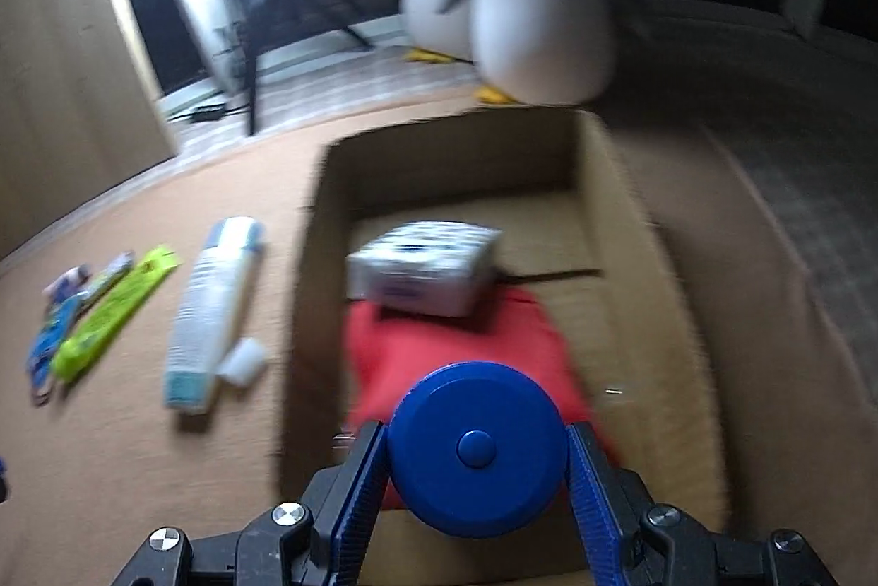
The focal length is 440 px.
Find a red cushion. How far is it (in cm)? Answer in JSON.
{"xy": [392, 350], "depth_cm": 18.7}
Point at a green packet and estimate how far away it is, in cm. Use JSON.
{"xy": [109, 321], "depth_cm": 27.3}
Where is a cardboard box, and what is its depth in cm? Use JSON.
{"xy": [537, 174], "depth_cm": 29.2}
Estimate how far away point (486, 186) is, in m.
0.30
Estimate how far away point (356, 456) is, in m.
0.10
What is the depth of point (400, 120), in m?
0.37
